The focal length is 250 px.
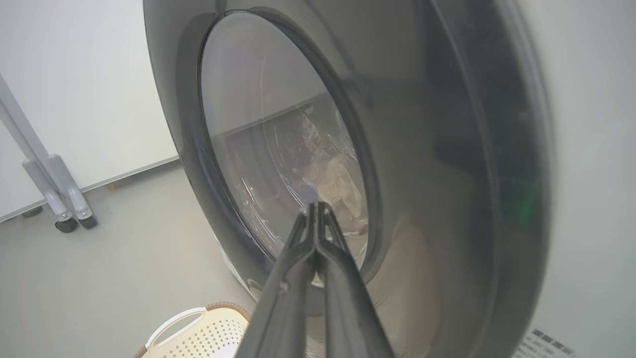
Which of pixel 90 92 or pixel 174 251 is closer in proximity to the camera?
pixel 174 251

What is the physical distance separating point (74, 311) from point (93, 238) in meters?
0.28

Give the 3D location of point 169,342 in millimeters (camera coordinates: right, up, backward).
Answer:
(-279, -304, -449)

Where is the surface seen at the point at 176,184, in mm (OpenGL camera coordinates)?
(-613, -20, -1058)

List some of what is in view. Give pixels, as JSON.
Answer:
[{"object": "washing machine door", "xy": [278, 149]}]

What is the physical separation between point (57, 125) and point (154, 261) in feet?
2.16

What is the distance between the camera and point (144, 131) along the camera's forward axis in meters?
1.05

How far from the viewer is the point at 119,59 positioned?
883 mm

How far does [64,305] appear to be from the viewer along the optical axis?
594 millimetres

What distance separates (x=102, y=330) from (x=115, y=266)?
198 mm

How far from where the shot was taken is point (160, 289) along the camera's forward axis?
0.65 metres

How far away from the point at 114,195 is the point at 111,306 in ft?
1.78

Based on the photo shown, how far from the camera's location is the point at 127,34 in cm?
86.3

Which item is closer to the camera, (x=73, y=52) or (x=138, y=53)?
(x=73, y=52)

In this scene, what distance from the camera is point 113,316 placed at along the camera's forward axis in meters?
0.58

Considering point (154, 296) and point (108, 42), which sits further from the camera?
point (108, 42)

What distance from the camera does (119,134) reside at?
1.00 m

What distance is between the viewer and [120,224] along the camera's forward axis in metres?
0.84
